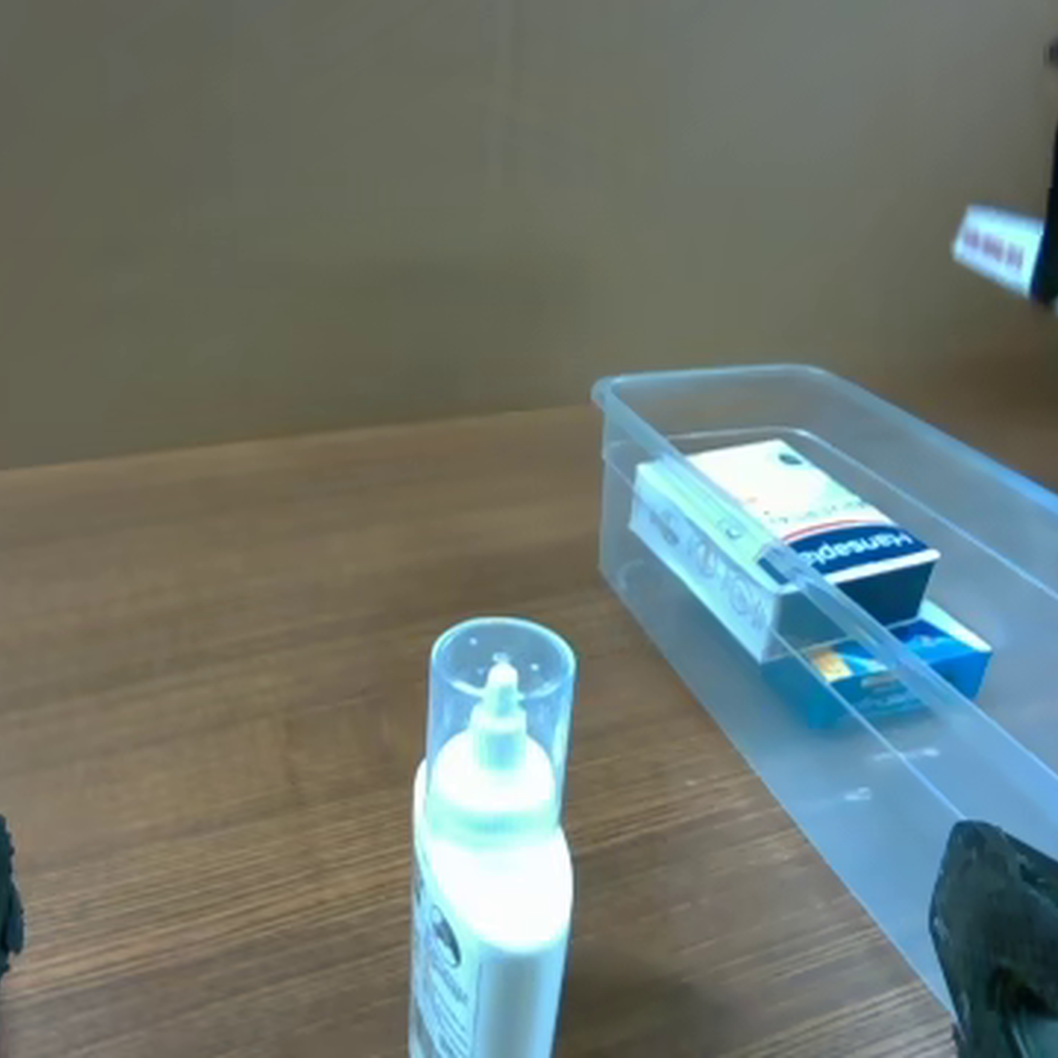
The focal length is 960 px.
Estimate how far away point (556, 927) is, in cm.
18.6
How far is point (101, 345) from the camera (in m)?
0.555
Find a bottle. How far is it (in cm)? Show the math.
Position in the image: (501, 671)
Edge pixels: (415, 836), (562, 839)
Apparent span = sqrt((562 - 415)^2 + (839 - 836)^2) = 147 px
Actual span: about 3.0 cm
Depth = focal length * actual span / apparent span = 960 * 3.0 / 147 = 19.6 cm
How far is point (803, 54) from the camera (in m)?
0.618
